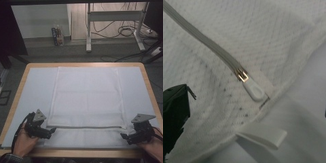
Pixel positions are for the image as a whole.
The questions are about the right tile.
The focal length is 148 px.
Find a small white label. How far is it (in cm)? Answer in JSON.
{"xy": [263, 138], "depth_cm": 10.0}
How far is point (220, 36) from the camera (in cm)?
15.4
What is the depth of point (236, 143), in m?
0.103
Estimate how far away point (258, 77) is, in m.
0.133
